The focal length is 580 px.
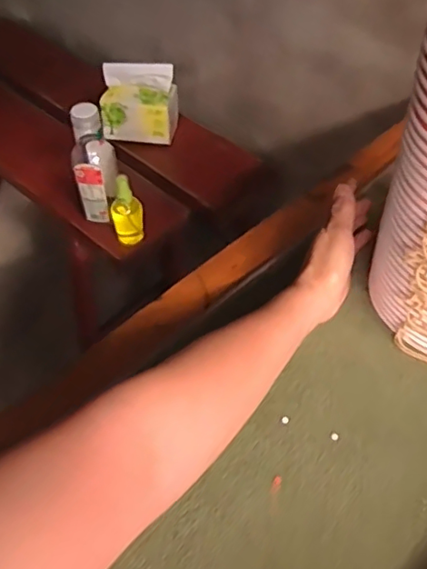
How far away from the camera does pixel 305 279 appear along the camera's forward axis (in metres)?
0.501

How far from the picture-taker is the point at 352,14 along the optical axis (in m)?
0.945

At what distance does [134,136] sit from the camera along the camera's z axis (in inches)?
42.38

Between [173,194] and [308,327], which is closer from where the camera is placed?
[308,327]

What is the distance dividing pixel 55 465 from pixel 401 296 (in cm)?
31.3

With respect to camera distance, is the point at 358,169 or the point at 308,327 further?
the point at 358,169

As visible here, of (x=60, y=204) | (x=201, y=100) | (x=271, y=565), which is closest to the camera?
(x=271, y=565)

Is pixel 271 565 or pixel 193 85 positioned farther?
pixel 193 85

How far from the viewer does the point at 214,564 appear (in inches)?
16.15

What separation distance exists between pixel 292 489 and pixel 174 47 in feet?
3.598

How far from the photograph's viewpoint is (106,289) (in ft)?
3.324

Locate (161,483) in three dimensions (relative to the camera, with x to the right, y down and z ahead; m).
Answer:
(-0.030, 0.113, 0.344)

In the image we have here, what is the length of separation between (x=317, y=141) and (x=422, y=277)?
0.683 m

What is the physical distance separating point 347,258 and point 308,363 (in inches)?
3.85

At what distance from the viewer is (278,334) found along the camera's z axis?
450 millimetres

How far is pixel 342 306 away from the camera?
1.783ft

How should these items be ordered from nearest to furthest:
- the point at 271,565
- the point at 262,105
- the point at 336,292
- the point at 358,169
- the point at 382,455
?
the point at 271,565, the point at 382,455, the point at 336,292, the point at 358,169, the point at 262,105

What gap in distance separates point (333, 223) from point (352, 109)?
0.628 meters

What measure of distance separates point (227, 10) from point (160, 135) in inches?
12.37

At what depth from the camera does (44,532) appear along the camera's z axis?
28.4 cm

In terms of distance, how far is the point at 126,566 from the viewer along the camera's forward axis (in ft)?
1.357

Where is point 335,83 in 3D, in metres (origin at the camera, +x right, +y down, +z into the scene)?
(0.233, -0.383, 1.066)

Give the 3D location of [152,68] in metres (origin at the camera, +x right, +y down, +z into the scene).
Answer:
(-0.111, -0.389, 1.012)
